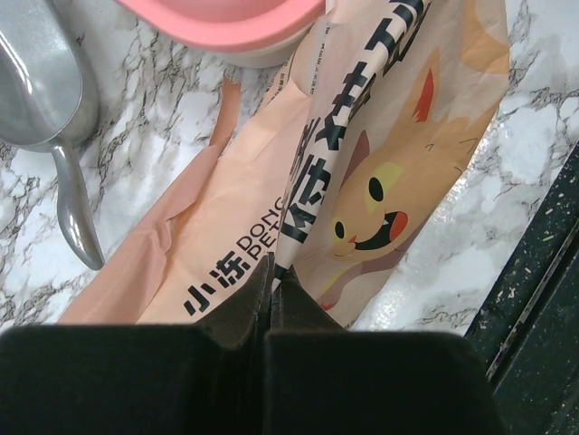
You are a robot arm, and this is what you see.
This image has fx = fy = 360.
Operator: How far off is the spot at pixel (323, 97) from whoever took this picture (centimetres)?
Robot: 11.8
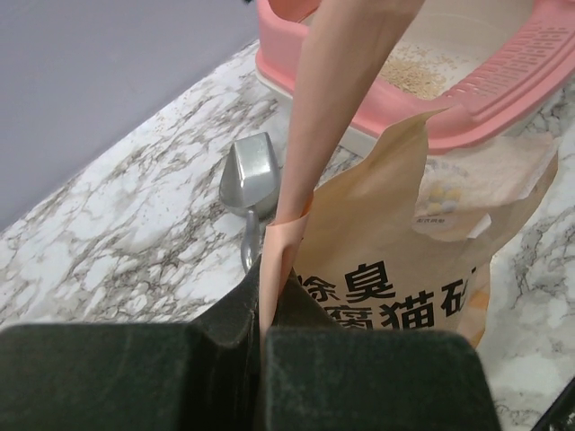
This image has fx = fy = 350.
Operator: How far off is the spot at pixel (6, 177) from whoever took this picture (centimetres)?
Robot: 59.2
